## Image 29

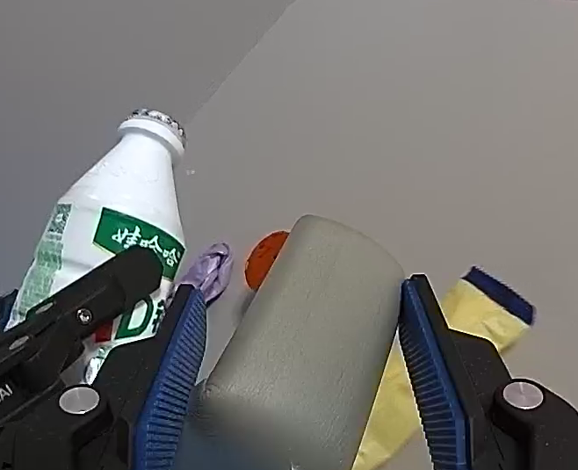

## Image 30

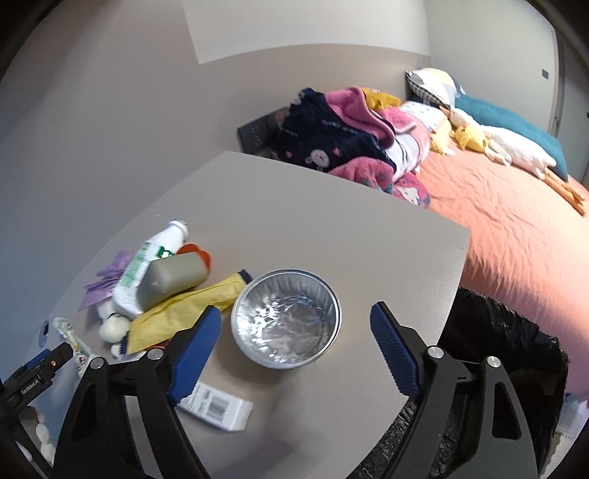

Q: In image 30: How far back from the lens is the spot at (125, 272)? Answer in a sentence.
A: I'd estimate 21.1 cm.
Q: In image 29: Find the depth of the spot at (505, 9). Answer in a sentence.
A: That's 30.4 cm.
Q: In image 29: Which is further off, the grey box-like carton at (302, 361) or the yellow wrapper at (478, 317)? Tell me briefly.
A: The yellow wrapper, I'd say.
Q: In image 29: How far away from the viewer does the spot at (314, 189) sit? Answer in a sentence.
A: I'd say 33.2 cm.
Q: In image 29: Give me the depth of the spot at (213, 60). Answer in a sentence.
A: It's 46.3 cm away.
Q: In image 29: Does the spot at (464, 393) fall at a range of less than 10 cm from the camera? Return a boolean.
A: true
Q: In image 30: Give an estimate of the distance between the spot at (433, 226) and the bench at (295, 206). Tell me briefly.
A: 18.0 cm
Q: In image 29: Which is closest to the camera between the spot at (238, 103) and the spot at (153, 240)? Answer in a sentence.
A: It's the spot at (153, 240).
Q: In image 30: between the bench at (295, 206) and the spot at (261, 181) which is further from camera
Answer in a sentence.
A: The farther one is the spot at (261, 181).
